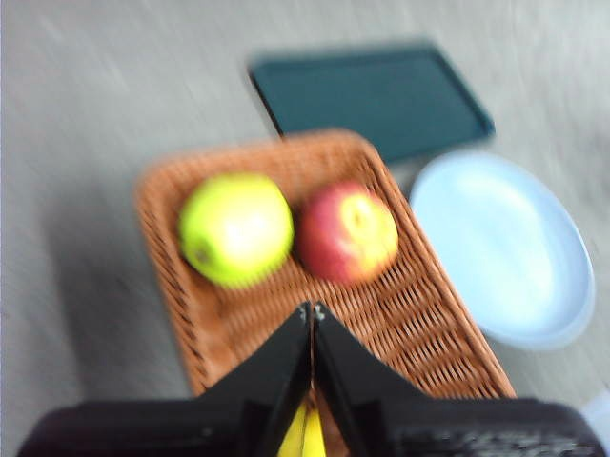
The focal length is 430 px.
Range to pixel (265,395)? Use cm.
around 8.0 centimetres

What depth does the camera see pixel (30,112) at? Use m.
around 0.357 metres

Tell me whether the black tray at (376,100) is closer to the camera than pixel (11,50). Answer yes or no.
no

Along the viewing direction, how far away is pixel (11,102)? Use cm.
around 35.6 centimetres

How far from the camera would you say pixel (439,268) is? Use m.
around 0.328 metres

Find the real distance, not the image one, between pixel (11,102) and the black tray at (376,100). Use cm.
around 34.6 centimetres

